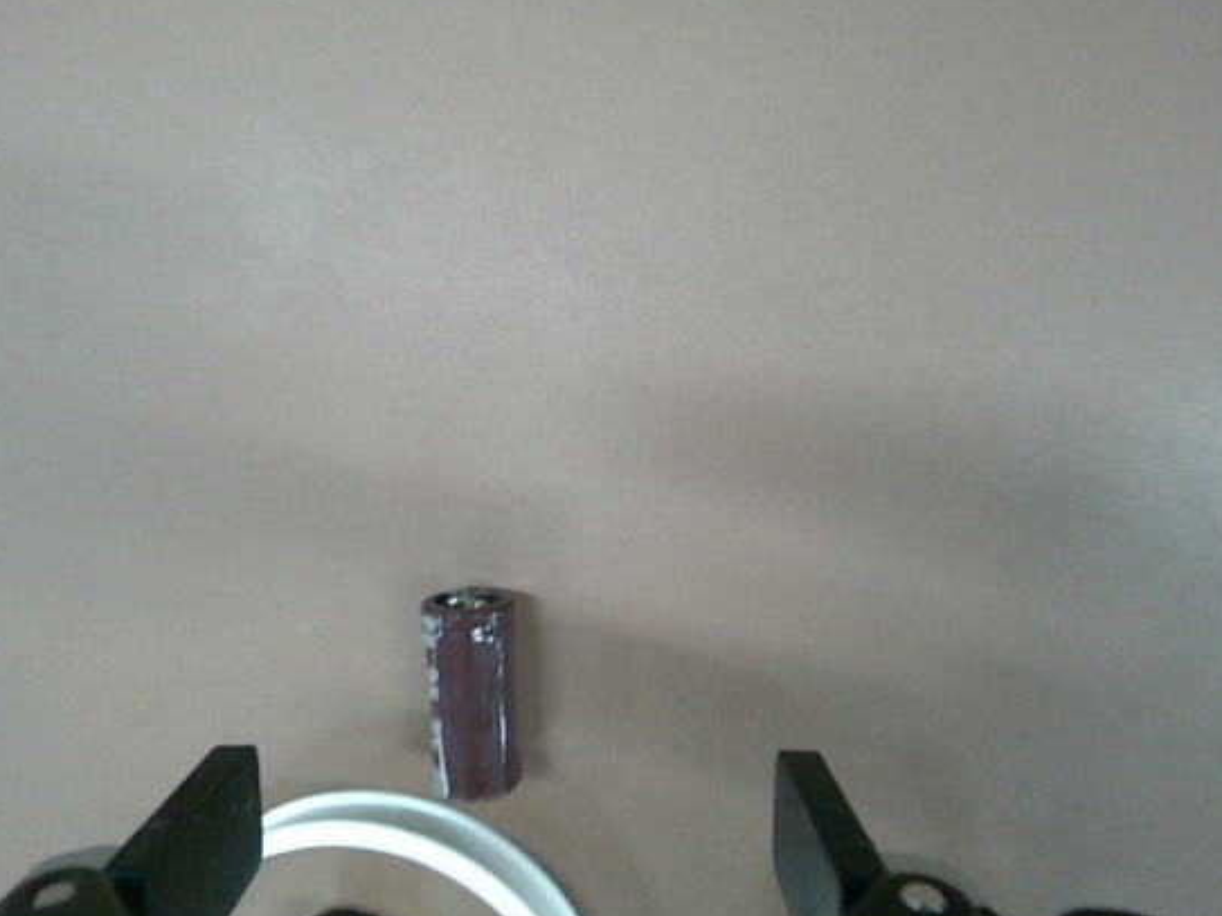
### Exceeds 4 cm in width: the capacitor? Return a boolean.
false

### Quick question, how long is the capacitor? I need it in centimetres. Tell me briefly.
About 6.6 cm.

